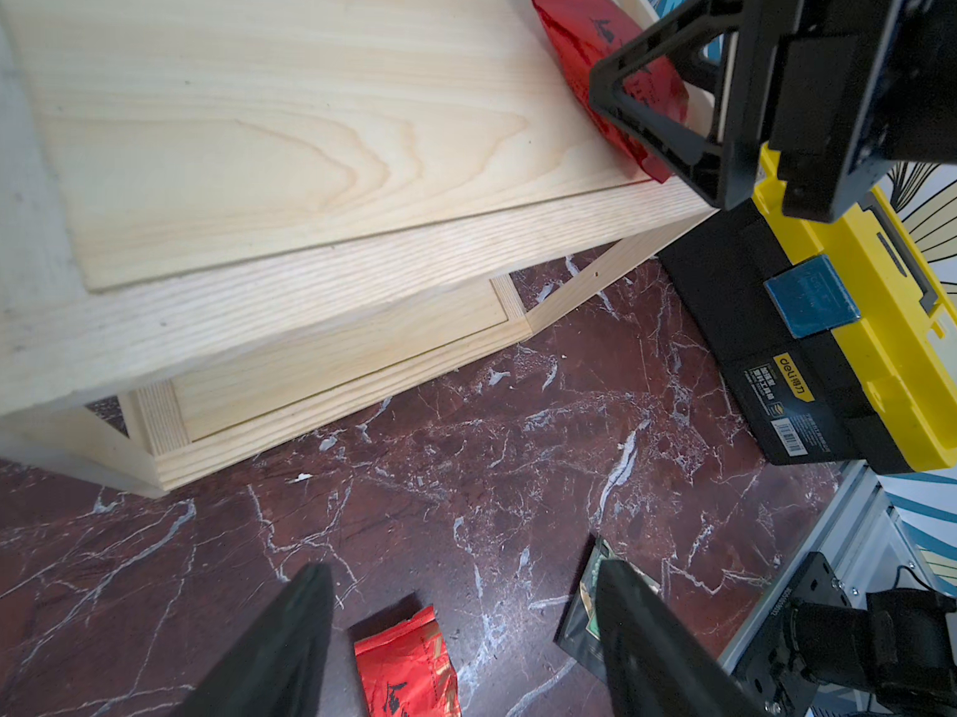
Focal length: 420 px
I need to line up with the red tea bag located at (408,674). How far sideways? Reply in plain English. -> The arm's lateral step to align the jaws with the red tea bag located at (408,674) is 3.5 cm to the left.
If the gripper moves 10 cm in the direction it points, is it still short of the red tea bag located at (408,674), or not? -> No
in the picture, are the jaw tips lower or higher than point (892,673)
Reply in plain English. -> In the picture, the jaw tips appear higher than point (892,673).
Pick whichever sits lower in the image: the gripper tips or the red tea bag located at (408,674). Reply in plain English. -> In the image, the red tea bag located at (408,674) appears lower than the gripper tips.
